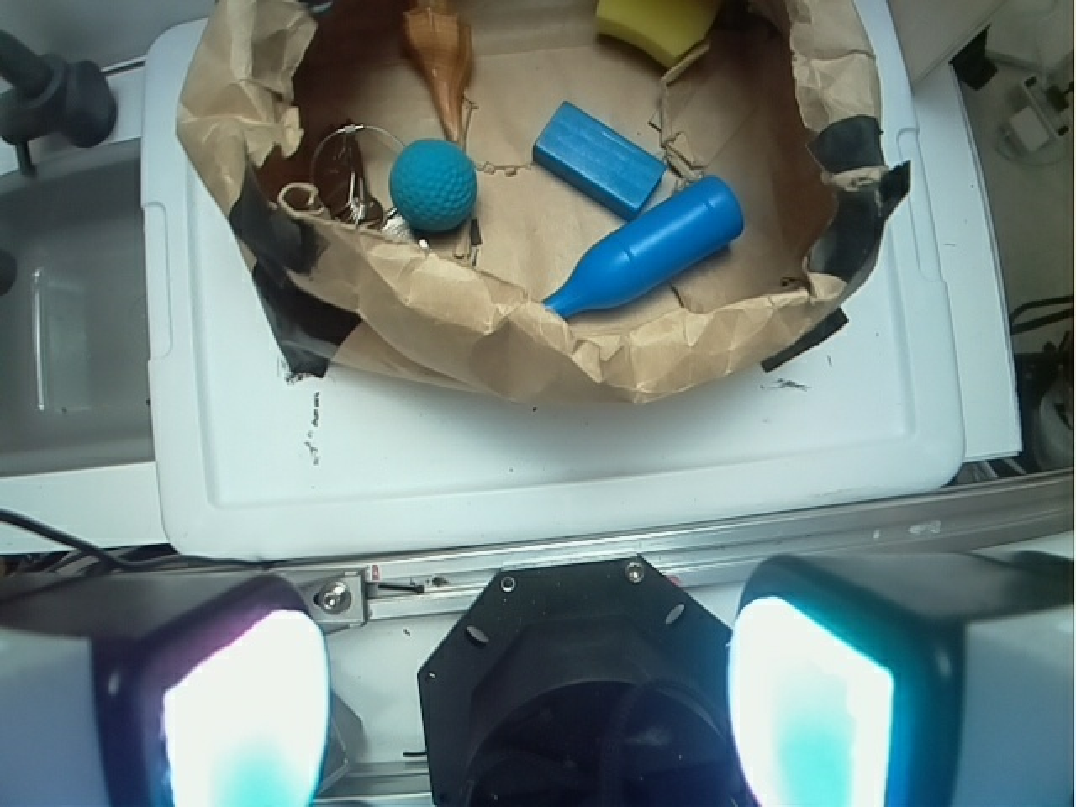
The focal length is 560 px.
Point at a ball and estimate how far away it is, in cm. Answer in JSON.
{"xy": [432, 184], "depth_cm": 25.5}
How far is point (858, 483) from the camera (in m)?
0.279
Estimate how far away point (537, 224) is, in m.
0.283
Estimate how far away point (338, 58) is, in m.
0.286
